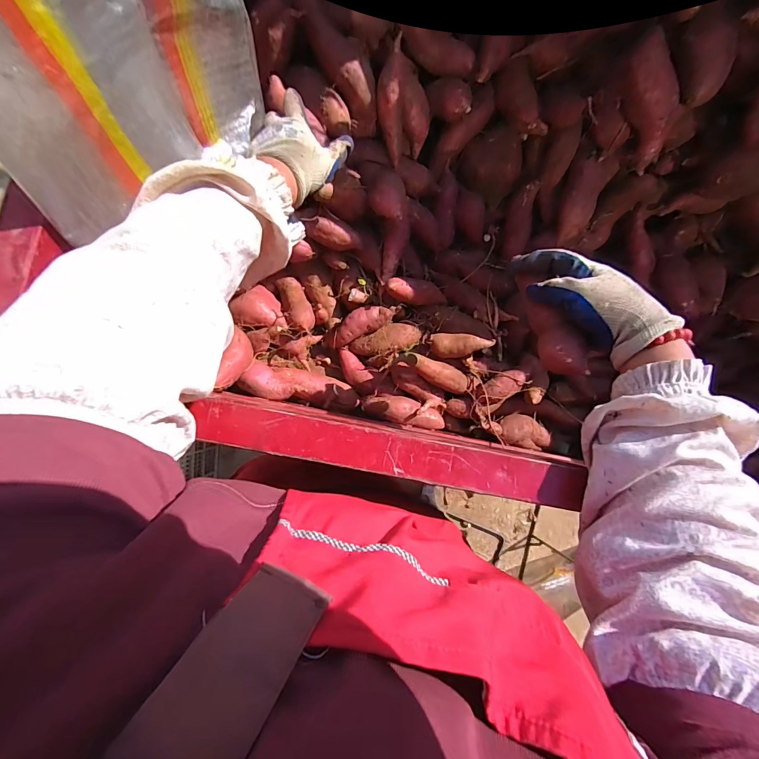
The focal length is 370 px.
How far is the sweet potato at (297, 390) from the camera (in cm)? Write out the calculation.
Edge pixels: (240, 376), (359, 400)
Physical size ~ 20.0 cm
Size in pixels = sqrt((359 - 240)**2 + (400 - 376)**2) = 121 px
Depth = focal length * physical size / size in pixels = 370 * 20.0 / 121 = 61.2 cm
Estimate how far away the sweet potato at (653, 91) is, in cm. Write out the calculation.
Edge pixels: (659, 26), (639, 174)
Physical size ~ 20.4 cm
Size in pixels = sqrt((659 - 639)**2 + (174 - 26)**2) = 149 px
Depth = focal length * physical size / size in pixels = 370 * 20.4 / 149 = 50.7 cm
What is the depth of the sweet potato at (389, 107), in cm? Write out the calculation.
Edge pixels: (396, 35), (394, 167)
Physical size ~ 19.3 cm
Size in pixels = sqrt((396 - 394)**2 + (167 - 35)**2) = 132 px
Depth = focal length * physical size / size in pixels = 370 * 19.3 / 132 = 54.1 cm
